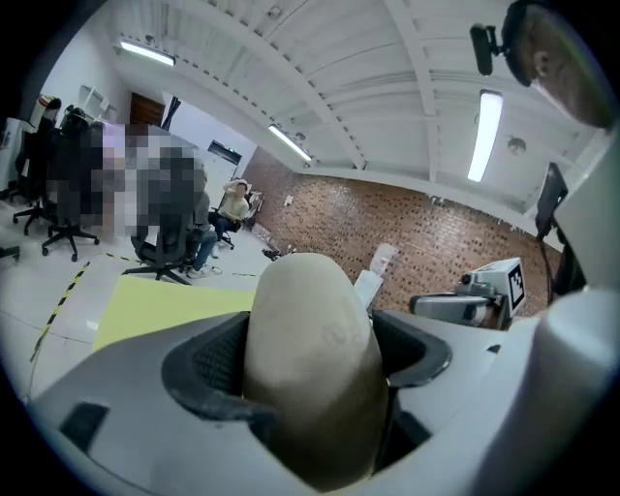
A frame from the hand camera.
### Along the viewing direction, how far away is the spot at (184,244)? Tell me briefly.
About 0.92 meters from the camera.

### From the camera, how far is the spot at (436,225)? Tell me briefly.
Looks like 1.87 meters.

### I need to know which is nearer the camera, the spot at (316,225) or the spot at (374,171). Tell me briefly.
the spot at (374,171)

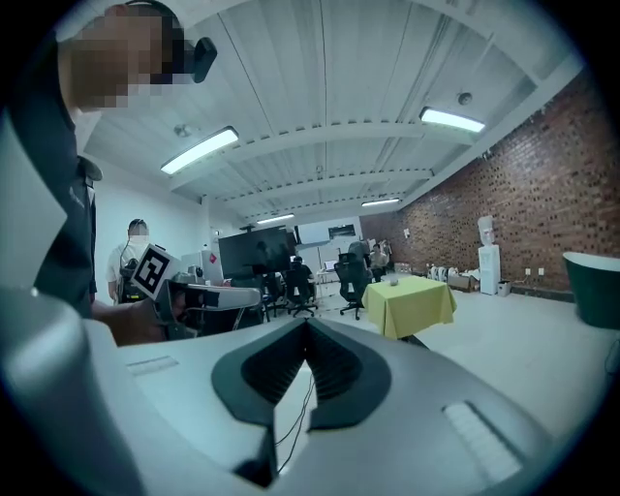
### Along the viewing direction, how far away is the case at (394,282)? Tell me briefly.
About 1.35 meters from the camera.

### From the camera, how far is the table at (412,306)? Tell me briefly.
Looks like 1.01 meters.

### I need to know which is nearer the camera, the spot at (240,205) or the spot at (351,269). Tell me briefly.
the spot at (351,269)

